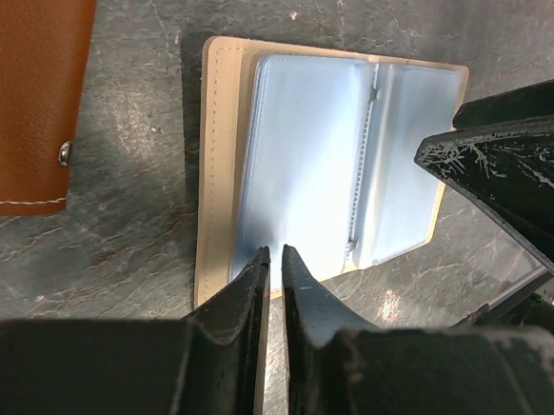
Question: Give the pixel coordinates of a brown wallet. Don't guess: give 'skip' if it isn't shown.
Answer: [21, 86]

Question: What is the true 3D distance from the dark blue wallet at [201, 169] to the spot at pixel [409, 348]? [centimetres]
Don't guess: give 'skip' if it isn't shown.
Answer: skip

Question: What's the depth to the spot at pixel [472, 147]? [centimetres]
Answer: 14.4 cm.

